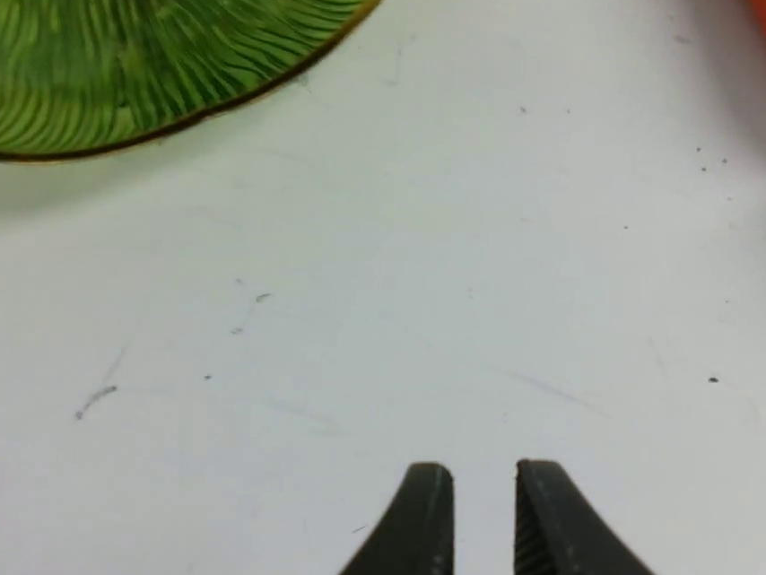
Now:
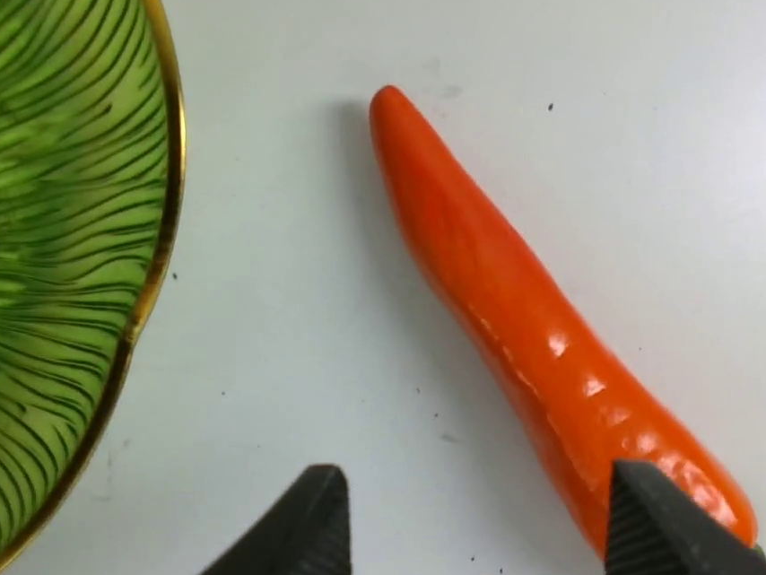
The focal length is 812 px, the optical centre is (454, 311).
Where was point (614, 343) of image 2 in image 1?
out of view
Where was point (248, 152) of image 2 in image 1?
out of view
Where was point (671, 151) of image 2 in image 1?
out of view
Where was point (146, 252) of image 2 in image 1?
out of view
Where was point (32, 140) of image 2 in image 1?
out of view
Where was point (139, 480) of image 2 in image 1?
[418, 67]
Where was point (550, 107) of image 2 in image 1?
out of view
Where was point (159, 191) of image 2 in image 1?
out of view
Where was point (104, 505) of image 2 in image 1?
[389, 87]
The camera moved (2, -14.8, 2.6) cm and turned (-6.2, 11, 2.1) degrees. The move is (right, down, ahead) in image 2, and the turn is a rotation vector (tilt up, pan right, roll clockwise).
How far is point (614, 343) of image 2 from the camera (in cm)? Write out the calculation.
Match in image 1: out of view, so can't triangulate
Estimated depth ≈ 22.6 cm
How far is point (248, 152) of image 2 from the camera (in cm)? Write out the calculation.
Match in image 1: out of view, so can't triangulate
Estimated depth ≈ 21.2 cm
